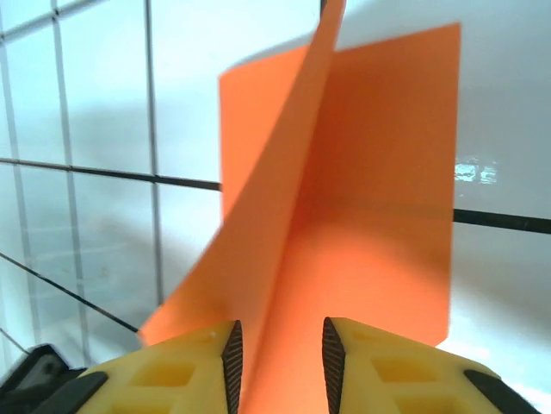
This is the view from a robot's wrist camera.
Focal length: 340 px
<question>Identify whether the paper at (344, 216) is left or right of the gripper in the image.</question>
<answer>right</answer>
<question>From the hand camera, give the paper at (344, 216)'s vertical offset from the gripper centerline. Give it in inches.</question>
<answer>up: 0.6</answer>
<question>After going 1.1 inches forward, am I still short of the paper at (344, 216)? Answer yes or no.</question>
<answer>Yes.</answer>
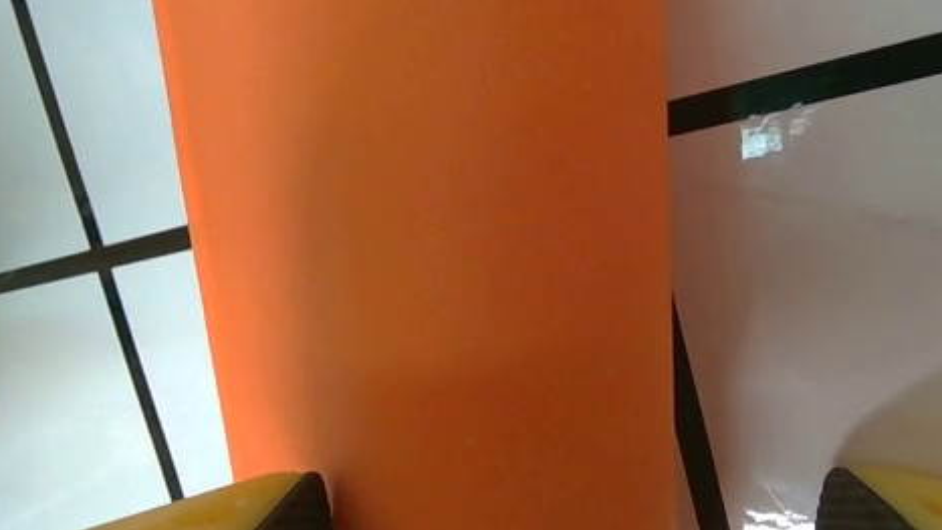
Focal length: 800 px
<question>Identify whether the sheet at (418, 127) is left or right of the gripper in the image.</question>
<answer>left</answer>
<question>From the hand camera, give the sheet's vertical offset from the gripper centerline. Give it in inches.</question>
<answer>up: 1.6</answer>
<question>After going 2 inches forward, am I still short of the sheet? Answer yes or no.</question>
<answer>No.</answer>
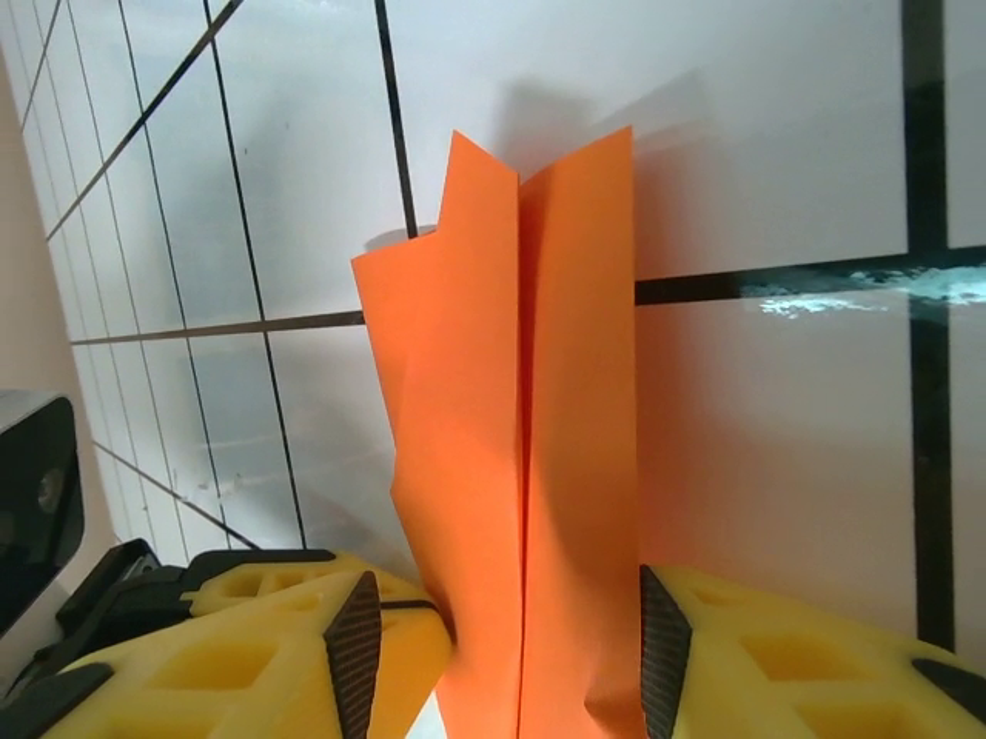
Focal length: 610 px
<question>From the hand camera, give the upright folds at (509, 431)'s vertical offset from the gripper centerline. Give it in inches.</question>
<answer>up: 0.4</answer>
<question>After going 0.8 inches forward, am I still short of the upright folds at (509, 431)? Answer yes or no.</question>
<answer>Yes.</answer>
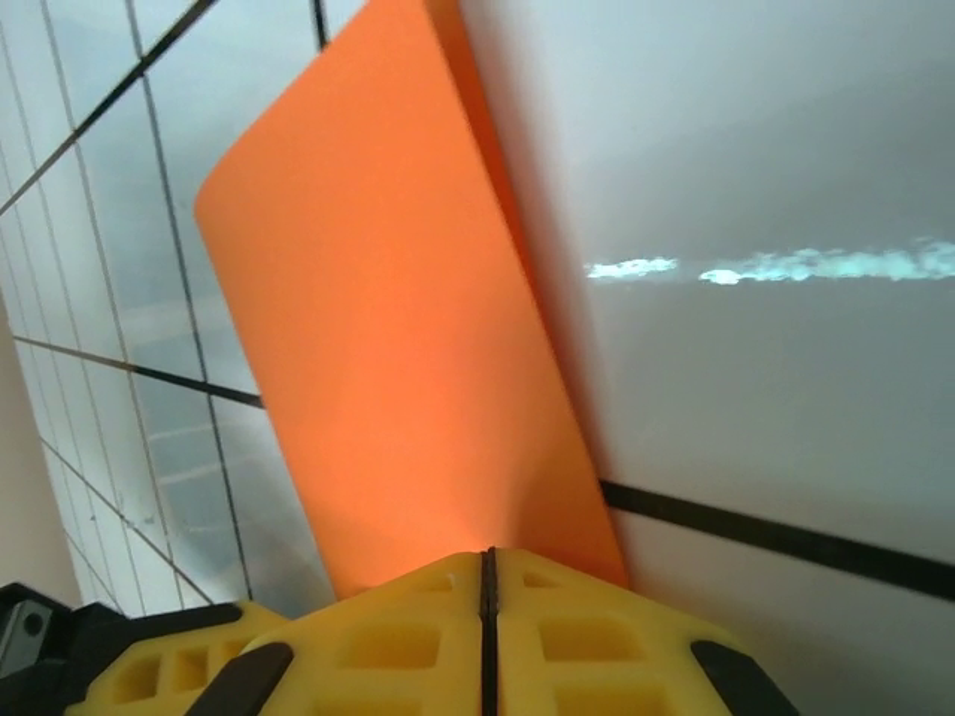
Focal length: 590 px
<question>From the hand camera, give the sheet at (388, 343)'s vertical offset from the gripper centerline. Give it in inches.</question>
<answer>up: 1.0</answer>
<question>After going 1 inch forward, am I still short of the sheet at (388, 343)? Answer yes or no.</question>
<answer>Yes.</answer>
